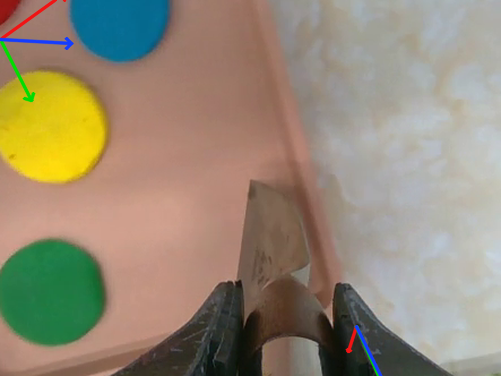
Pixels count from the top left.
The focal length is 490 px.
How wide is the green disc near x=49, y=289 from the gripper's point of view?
Something like 0.064 metres.

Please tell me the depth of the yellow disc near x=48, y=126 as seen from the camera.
0.280 metres, roughly.

